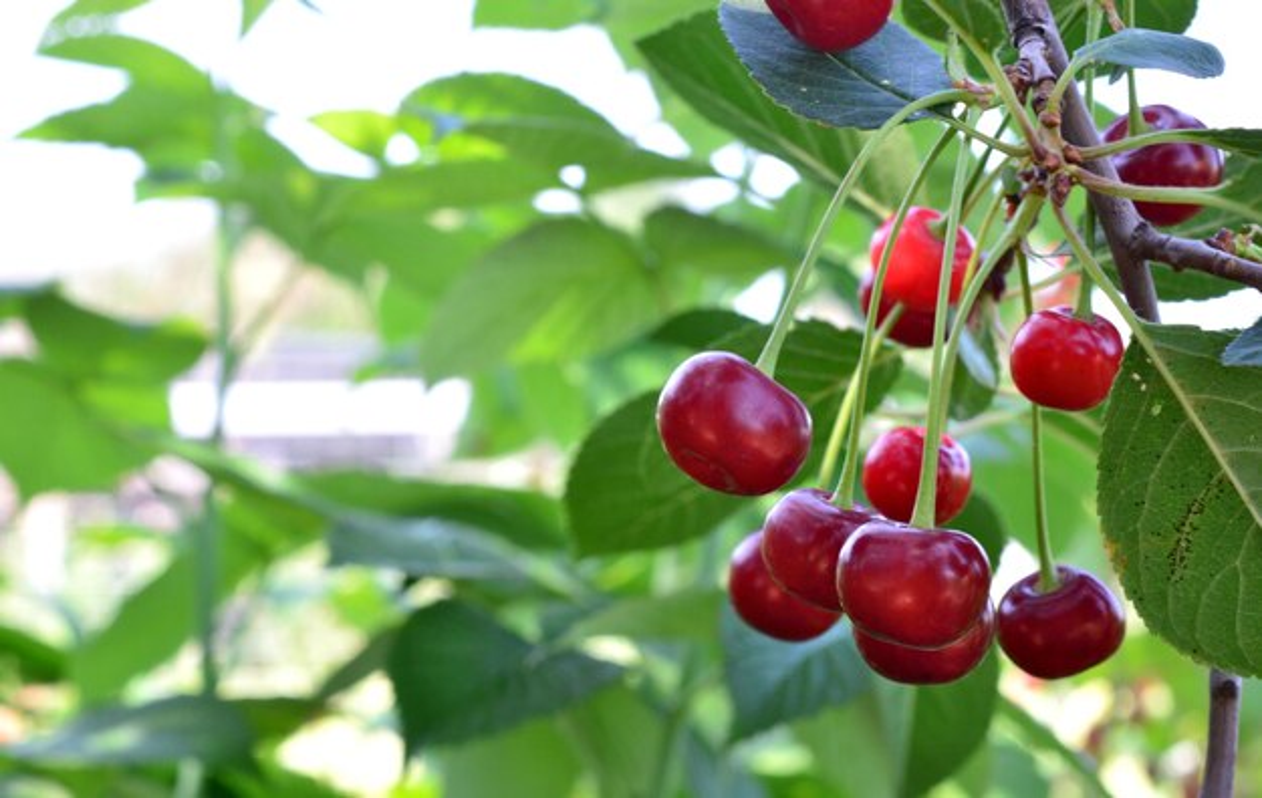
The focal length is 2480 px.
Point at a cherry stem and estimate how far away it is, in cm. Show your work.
Pixel: (936, 361)
Endpoints: (924, 526), (960, 140)
Apparent size = sqrt((960 - 924)^2 + (526 - 140)^2) = 388 px
Real size ≈ 4.9 cm
Depth = focal length * real size / apparent size = 2480 * 4.9 / 388 = 31.3 cm
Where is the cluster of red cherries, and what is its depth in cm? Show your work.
Pixel: (879, 543)
Endpoints: (702, 353), (1093, 663)
Apparent size = sqrt((1093 - 702)^2 + (663 - 353)^2) = 499 px
Real size ≈ 6.3 cm
Depth = focal length * real size / apparent size = 2480 * 6.3 / 499 = 31.3 cm
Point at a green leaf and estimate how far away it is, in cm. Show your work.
Pixel: (658, 490)
Endpoints: (573, 526), (892, 349)
Apparent size = sqrt((892 - 573)^2 + (526 - 349)^2) = 365 px
Real size ≈ 6.0 cm
Depth = focal length * real size / apparent size = 2480 * 6.0 / 365 = 40.8 cm
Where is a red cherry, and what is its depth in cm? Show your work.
Pixel: (732, 426)
Endpoints: (666, 383), (801, 466)
Apparent size = sqrt((801 - 666)^2 + (466 - 383)^2) = 158 px
Real size ≈ 1.9 cm
Depth = focal length * real size / apparent size = 2480 * 1.9 / 158 = 29.8 cm
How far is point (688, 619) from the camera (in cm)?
52.7
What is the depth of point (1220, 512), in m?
0.317
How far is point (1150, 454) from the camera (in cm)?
32.1
